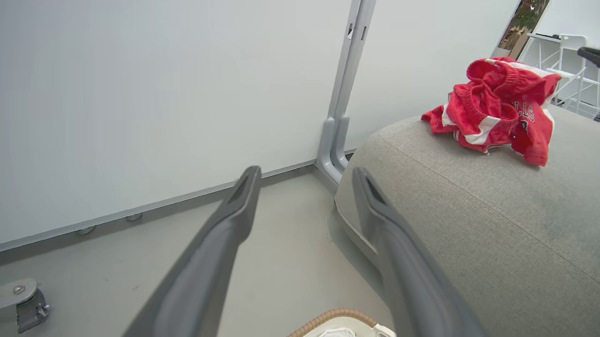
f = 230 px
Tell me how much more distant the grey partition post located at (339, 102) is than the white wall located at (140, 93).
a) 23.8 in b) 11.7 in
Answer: b
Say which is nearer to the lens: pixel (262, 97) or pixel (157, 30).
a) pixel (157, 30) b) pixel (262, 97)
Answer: a
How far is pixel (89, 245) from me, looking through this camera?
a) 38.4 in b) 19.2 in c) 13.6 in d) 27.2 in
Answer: b
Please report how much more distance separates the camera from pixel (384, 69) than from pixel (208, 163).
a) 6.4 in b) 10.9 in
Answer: a
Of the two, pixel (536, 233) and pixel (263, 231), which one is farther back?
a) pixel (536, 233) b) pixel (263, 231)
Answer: b
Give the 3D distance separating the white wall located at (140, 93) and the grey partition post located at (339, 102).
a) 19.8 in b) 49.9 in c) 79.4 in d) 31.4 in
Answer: a
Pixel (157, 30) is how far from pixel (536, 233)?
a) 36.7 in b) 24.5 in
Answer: b
